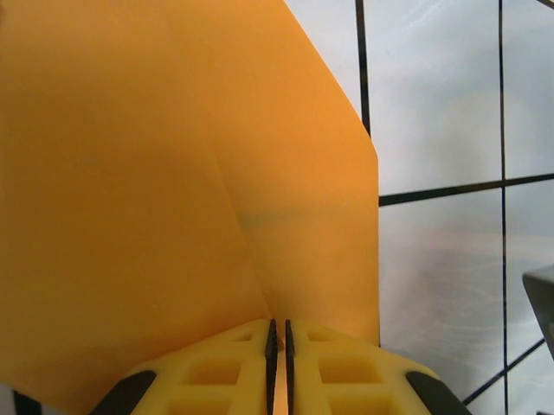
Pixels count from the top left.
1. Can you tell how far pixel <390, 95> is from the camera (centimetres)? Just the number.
12.2
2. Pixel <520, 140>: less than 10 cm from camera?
Nope.
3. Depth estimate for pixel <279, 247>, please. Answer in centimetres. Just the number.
9.5
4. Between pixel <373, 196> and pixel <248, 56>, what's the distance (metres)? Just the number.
0.061
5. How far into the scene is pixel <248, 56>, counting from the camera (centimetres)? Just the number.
8.9
